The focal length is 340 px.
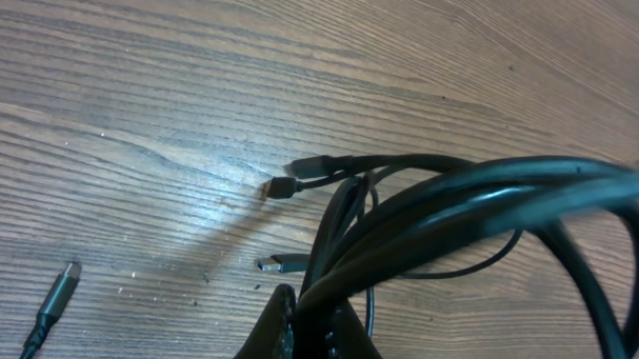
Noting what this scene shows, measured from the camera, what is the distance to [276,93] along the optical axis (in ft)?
0.858

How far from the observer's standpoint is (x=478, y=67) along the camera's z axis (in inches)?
14.36

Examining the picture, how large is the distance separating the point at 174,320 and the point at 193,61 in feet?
0.564

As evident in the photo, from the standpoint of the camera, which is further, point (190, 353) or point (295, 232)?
point (295, 232)

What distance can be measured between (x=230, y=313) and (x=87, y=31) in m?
0.201

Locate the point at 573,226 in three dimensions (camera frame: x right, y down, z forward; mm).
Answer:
(293, 55, 392)

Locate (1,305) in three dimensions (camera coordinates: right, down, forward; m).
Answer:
(-0.167, 0.066, 0.176)

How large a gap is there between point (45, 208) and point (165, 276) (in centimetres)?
7.6

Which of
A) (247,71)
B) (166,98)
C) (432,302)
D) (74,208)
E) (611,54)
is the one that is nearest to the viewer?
(74,208)

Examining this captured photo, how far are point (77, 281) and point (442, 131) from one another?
1.011 ft

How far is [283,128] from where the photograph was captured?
0.259 metres

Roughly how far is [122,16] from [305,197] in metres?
0.173

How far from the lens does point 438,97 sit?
0.333 meters

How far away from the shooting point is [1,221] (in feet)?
0.593

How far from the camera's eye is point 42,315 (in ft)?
0.594

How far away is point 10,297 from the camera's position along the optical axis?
0.177 m

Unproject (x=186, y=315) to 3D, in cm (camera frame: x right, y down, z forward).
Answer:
(-8.3, 8.5, 21.1)

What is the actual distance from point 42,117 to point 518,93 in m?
0.436

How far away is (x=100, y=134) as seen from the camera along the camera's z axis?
20.7 cm

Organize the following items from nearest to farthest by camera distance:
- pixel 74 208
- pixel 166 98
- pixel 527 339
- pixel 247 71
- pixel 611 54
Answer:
1. pixel 74 208
2. pixel 166 98
3. pixel 247 71
4. pixel 527 339
5. pixel 611 54

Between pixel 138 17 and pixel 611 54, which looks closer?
pixel 138 17

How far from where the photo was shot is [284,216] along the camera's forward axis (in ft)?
0.816

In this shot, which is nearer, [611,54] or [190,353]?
[190,353]
